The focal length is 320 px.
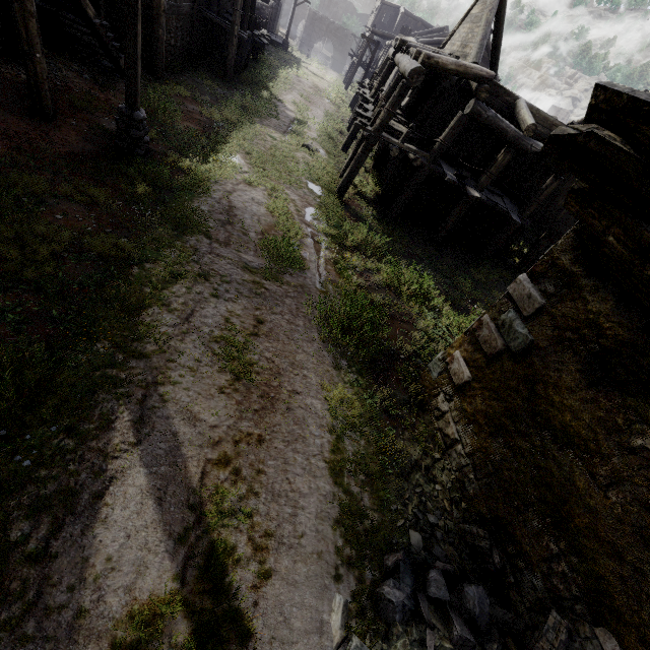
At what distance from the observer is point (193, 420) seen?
4391 mm

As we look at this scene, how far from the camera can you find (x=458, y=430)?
227 inches

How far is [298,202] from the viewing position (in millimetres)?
11227

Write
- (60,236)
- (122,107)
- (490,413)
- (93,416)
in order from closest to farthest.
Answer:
1. (93,416)
2. (490,413)
3. (60,236)
4. (122,107)

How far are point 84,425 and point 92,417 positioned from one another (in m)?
0.11

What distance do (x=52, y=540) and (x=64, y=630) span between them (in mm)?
723

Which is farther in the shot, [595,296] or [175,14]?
[175,14]

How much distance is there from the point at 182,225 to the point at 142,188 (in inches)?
68.3

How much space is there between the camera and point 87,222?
6.64 meters

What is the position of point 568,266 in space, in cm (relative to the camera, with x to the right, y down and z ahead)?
(340, -82, 454)

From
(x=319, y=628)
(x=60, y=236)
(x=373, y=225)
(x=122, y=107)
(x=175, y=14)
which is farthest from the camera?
(x=175, y=14)

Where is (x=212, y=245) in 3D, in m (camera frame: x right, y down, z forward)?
(-2.60, -1.84, 7.52)

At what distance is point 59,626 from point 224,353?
345cm

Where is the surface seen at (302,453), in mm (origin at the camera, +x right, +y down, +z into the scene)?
(-325, 1830, 4629)

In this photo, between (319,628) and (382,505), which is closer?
(319,628)

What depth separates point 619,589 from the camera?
3365mm

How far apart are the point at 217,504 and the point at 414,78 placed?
42.9 feet

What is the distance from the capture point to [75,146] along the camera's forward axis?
844 centimetres

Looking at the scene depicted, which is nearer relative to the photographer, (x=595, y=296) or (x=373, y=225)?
(x=595, y=296)

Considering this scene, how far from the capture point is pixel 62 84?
33.4ft

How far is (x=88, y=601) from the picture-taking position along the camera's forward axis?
2.84 meters

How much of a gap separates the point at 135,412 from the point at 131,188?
246 inches

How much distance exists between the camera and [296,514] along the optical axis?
4004mm
